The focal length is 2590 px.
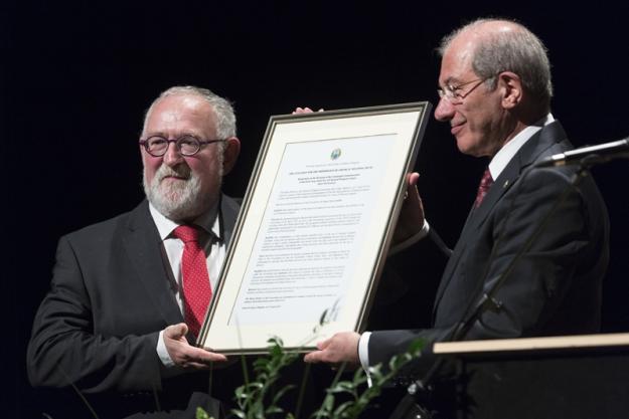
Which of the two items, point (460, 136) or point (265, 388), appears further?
point (460, 136)

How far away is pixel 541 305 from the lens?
6687mm

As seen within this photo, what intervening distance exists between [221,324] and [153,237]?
1154 mm

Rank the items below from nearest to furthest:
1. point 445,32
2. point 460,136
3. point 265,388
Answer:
point 265,388 → point 460,136 → point 445,32

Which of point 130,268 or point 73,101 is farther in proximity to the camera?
point 73,101

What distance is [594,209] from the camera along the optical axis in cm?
710

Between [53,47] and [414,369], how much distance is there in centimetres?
440

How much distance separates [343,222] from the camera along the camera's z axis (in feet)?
25.4

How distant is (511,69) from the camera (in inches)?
304

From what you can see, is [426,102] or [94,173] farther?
[94,173]

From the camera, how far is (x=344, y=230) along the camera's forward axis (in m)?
7.70

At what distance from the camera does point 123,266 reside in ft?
28.7

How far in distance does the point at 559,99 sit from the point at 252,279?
8.01 ft

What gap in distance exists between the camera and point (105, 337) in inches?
336

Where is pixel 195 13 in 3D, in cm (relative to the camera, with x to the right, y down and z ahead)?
(-50, -83, 1096)

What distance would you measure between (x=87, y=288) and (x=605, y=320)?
2290mm

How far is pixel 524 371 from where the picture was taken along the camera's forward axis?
571cm

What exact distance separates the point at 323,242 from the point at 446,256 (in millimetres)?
950

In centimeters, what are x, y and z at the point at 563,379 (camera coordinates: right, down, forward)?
(54, 37, 564)

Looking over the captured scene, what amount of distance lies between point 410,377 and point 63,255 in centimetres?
230

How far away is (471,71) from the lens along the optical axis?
25.4 ft

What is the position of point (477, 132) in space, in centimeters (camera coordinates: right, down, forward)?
(48, -23, 771)

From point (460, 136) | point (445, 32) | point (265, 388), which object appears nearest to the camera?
point (265, 388)
